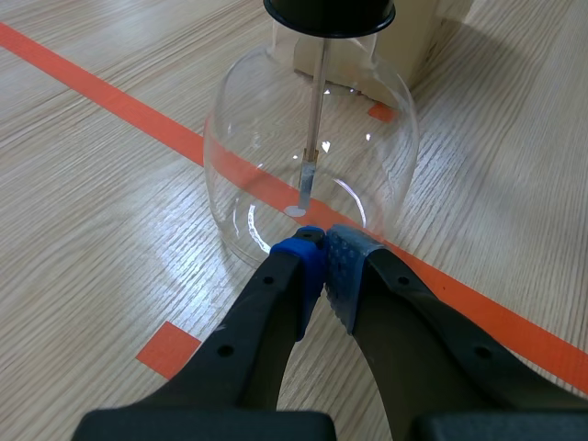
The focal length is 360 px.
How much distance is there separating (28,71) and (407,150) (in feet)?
0.921

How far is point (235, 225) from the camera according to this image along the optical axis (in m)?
0.199

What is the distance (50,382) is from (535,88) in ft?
1.269

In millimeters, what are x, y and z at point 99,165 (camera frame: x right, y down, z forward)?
(-119, -37, 217)

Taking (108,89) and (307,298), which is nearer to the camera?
(307,298)

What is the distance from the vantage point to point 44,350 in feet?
0.510

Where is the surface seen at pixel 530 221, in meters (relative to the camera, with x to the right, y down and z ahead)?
(0.142, -0.004, 0.218)

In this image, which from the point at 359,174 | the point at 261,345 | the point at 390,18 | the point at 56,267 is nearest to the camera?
the point at 261,345

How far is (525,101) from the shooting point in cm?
29.0

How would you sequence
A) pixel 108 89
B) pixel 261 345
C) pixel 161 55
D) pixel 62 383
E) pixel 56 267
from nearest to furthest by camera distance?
pixel 261 345, pixel 62 383, pixel 56 267, pixel 108 89, pixel 161 55

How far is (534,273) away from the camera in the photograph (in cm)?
19.6

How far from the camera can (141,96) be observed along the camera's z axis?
256 millimetres

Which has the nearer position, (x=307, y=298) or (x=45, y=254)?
(x=307, y=298)

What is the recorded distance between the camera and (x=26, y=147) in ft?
0.724

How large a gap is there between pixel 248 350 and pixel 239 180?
0.156 meters

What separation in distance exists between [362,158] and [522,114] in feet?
0.481

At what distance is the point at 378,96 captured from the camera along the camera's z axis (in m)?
0.273

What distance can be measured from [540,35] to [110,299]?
0.446 m

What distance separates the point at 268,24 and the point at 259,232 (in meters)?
0.230

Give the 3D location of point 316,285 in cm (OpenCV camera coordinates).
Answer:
(0.6, 1.9, 12.0)

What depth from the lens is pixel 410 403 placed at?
0.270 ft

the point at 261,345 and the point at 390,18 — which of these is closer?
the point at 261,345

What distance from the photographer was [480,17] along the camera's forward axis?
369 millimetres
